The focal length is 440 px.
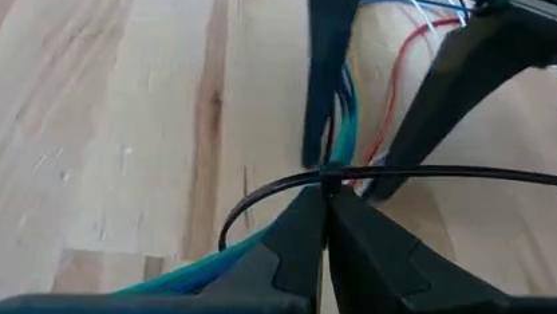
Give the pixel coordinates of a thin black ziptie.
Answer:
[451,173]

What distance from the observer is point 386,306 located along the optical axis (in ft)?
0.206

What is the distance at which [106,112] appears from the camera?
0.517ft

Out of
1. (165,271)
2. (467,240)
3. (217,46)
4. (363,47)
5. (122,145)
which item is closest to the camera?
(165,271)

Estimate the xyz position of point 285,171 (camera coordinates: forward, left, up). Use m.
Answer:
(0.167, -0.003, -0.005)

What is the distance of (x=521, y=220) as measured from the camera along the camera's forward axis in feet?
0.622

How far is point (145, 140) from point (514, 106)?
20.5 centimetres

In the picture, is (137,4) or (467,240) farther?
(137,4)

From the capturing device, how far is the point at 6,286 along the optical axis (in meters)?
0.115

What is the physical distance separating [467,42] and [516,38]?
1.4 centimetres

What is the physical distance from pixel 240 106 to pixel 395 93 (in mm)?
85

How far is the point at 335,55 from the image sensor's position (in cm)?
15.4

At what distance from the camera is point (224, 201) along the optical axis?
151 mm

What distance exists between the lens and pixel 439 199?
0.183m

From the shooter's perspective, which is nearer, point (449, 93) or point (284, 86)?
point (449, 93)

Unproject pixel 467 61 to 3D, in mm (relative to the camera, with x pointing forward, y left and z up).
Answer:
(140, -62, 32)

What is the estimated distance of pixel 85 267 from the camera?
4.89 inches

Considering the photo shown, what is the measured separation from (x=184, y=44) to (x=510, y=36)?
5.11 inches

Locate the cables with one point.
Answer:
(343, 134)
